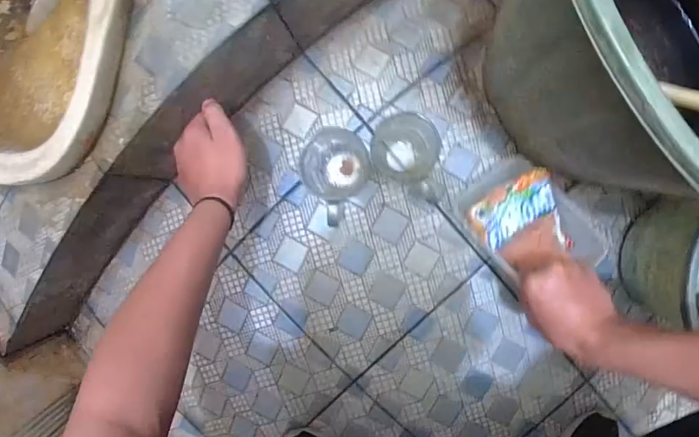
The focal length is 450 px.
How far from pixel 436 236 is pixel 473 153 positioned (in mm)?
123

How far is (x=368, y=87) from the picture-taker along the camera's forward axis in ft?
1.959

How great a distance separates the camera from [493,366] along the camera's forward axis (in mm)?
598

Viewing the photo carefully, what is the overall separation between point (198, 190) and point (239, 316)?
0.242 m

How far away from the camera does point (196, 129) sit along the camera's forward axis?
17.74 inches

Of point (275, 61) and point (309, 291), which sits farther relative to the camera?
point (309, 291)

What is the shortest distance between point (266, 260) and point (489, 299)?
0.315 meters

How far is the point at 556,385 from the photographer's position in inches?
23.38

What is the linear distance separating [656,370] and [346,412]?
443 mm

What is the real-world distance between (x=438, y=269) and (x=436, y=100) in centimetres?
23.1

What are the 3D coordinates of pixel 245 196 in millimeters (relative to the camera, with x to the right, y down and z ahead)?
(-144, -33, 612)

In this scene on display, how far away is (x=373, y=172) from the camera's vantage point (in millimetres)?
594

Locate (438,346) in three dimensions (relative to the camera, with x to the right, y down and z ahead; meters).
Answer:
(0.120, 0.177, 0.602)

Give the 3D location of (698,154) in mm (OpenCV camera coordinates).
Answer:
(180, -42, 186)

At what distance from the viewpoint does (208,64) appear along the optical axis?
445 mm

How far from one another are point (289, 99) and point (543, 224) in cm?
37.0

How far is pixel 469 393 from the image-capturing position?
0.602 metres

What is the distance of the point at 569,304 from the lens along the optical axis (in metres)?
0.387

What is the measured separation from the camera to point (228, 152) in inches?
17.43
